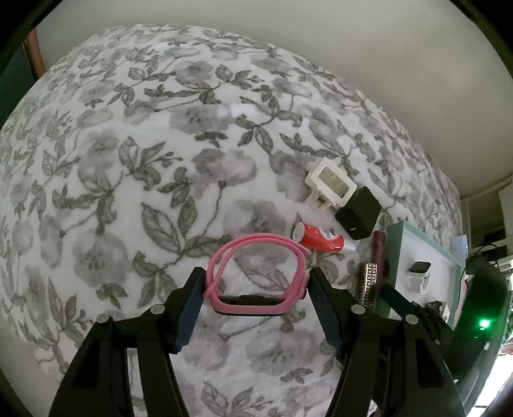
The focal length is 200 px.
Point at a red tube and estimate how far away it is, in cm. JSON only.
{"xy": [310, 236], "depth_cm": 17.9}
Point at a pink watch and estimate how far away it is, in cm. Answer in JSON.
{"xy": [225, 304], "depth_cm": 10.5}
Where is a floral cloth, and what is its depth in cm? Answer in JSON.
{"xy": [161, 144], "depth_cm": 18.8}
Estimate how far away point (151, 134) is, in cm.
18.7
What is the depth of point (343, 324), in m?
0.07
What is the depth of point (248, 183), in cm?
20.2
